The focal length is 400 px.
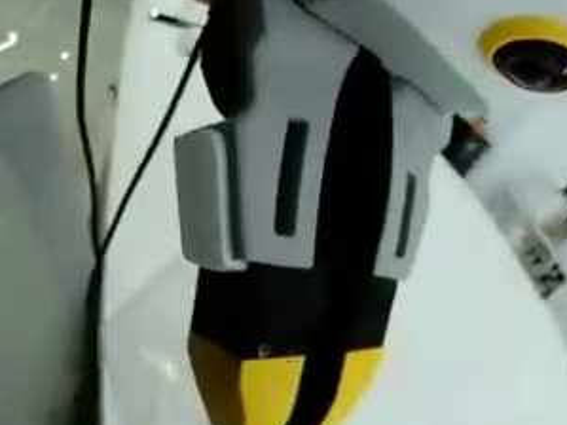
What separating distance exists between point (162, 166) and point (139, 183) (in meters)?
0.050

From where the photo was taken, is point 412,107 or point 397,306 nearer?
point 412,107

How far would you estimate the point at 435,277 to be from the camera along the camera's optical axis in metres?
0.629

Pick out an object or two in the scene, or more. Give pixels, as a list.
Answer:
- black cable (84, 99)

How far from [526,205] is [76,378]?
2.655m

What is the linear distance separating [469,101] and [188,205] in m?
0.091

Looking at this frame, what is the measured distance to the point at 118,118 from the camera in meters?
0.465

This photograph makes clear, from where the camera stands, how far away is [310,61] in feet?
0.297

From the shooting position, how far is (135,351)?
25.2 cm

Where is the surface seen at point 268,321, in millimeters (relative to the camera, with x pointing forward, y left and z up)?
(97, 4, -27)

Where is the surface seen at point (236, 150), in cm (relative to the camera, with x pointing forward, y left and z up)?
(8.7, 1.0, 1.4)

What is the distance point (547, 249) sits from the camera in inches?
81.72

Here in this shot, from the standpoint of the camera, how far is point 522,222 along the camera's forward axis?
7.428ft

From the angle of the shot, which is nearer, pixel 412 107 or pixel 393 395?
pixel 412 107

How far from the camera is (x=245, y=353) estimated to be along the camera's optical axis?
94 mm

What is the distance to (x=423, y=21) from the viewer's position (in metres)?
0.082

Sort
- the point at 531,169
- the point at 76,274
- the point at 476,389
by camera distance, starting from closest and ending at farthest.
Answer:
1. the point at 76,274
2. the point at 476,389
3. the point at 531,169
